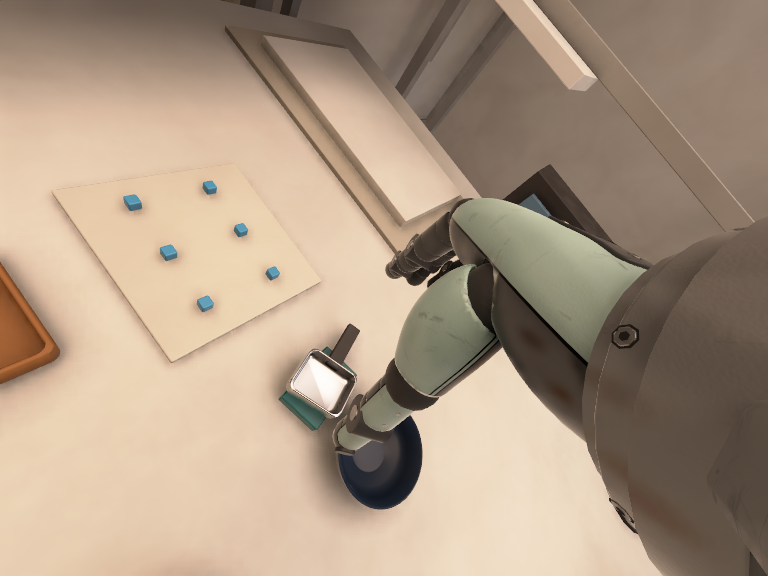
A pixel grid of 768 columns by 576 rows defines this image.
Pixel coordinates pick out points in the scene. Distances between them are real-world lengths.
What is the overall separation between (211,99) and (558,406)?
0.68m

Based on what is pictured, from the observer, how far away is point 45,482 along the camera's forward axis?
0.25 m

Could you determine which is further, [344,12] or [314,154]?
[344,12]

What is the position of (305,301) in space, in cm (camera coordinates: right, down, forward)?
(-11.8, 2.0, 45.2)

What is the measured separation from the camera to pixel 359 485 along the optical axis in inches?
14.38

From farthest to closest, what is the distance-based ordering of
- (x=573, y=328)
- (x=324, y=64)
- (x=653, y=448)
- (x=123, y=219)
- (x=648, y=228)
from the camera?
(x=648, y=228) → (x=324, y=64) → (x=123, y=219) → (x=573, y=328) → (x=653, y=448)

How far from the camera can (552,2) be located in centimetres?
61.9

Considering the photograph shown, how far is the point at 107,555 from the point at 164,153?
18.42 inches

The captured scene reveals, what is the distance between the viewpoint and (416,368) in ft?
0.33

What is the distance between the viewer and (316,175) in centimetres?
58.3

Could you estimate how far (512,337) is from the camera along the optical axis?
0.234 ft

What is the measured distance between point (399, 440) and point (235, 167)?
1.591 feet

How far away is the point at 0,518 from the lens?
233 mm

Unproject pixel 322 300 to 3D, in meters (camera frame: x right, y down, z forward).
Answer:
(-0.096, 0.019, 0.468)

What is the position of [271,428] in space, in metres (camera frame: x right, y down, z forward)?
(-0.133, 0.166, 0.356)

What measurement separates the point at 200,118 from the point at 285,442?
20.49 inches

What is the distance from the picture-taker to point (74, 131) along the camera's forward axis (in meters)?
0.39

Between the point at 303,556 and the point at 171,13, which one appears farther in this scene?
the point at 171,13

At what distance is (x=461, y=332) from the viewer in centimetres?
8.8

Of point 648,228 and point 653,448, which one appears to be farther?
point 648,228

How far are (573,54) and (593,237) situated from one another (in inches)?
28.41

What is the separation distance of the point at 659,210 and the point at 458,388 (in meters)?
2.09

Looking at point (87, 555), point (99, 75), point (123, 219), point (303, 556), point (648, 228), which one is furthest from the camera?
point (648, 228)
